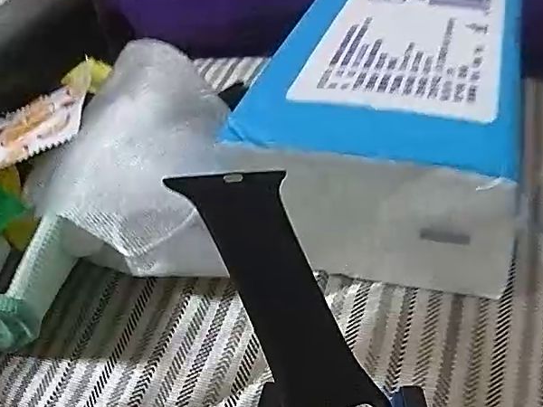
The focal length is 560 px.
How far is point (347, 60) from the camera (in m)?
0.177
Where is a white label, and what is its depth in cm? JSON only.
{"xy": [414, 42], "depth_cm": 18.3}
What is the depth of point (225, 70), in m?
0.299
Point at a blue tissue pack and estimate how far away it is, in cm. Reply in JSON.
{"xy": [388, 102], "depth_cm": 15.9}
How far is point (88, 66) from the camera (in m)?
0.246
